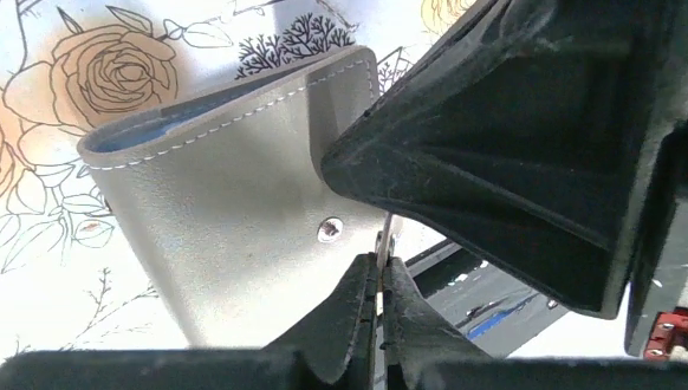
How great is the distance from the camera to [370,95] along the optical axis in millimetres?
142

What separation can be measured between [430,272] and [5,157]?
17.4cm

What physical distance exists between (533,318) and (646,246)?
0.890 feet

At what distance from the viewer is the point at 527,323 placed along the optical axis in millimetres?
328

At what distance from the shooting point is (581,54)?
71mm

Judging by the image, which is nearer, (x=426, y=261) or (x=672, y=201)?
(x=672, y=201)

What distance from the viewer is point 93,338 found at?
15.5 cm

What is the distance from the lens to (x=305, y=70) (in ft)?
0.417

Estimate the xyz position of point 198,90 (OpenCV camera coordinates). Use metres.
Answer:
(-0.036, -0.026, 0.130)

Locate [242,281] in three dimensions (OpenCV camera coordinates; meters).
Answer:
(-0.029, 0.025, 0.150)

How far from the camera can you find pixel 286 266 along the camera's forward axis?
6.15 inches

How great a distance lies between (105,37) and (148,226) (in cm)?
4.3

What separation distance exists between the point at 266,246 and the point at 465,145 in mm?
68

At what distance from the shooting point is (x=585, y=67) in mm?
78

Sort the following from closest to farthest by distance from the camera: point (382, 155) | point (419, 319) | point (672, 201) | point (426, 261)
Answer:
point (672, 201) < point (419, 319) < point (382, 155) < point (426, 261)

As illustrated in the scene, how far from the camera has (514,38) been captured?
0.229 feet

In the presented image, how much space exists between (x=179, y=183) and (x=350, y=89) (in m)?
0.050

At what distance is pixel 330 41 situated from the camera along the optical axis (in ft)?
0.463

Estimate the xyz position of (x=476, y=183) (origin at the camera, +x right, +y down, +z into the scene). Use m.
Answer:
(0.028, -0.002, 0.105)

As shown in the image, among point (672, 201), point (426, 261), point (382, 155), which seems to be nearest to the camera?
point (672, 201)

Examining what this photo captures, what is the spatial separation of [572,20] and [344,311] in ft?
0.210

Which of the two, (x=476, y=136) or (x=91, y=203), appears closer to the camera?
(x=476, y=136)

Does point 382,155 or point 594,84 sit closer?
point 594,84
